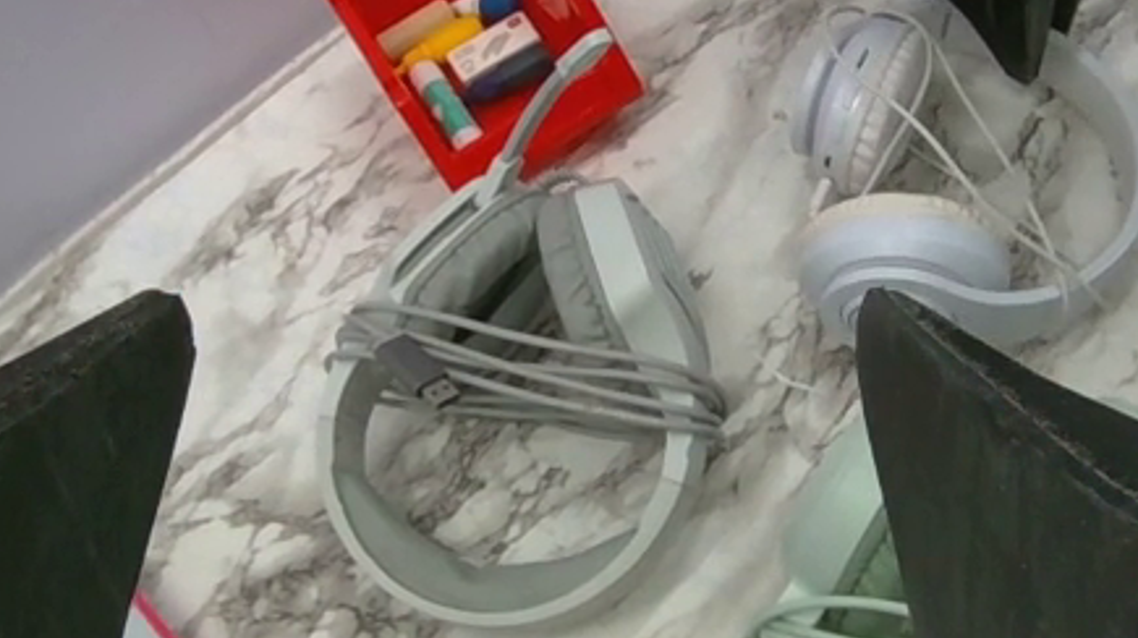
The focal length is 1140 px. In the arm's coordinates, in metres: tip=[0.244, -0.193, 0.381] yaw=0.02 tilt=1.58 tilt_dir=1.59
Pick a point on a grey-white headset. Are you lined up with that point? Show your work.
Grey-white headset: at (521, 322)
Going straight down, the gripper lands: below the image
Error right in the image ≈ -0.101 m
Error up in the image ≈ 0.200 m
Image right, in the arm's axes = (cos(yaw), sin(yaw)) = (cos(0.02), sin(0.02)) = (1.000, 0.020)
Image up, in the arm's axes = (-sin(yaw), cos(yaw)) = (-0.020, 1.000)
Move = error right × image right + error up × image up = -0.101 × (1.000, 0.020) + 0.200 × (-0.020, 1.000) = (-0.105, 0.198) m
Goal = tip + move = (0.244, -0.193) + (-0.105, 0.198) = (0.139, 0.005) m
Distance to move = √((-0.105)² + 0.198²) = 0.224 m
Lined up (within 0.02 m)? 0.224 ≥ 0.02, so no
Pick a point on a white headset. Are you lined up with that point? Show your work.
White headset: at (909, 244)
Going straight down, the gripper lands: below the image
Error right in the image ≈ 0.072 m
Error up in the image ≈ 0.200 m
Image right, in the arm's axes = (cos(yaw), sin(yaw)) = (cos(0.02), sin(0.02)) = (1.000, 0.020)
Image up, in the arm's axes = (-sin(yaw), cos(yaw)) = (-0.020, 1.000)
Move = error right × image right + error up × image up = 0.072 × (1.000, 0.020) + 0.200 × (-0.020, 1.000) = (0.068, 0.201) m
Goal = tip + move = (0.244, -0.193) + (0.068, 0.201) = (0.312, 0.008) m
Distance to move = √(0.068² + 0.201²) = 0.212 m
Lined up (within 0.02 m)? 0.212 ≥ 0.02, so no
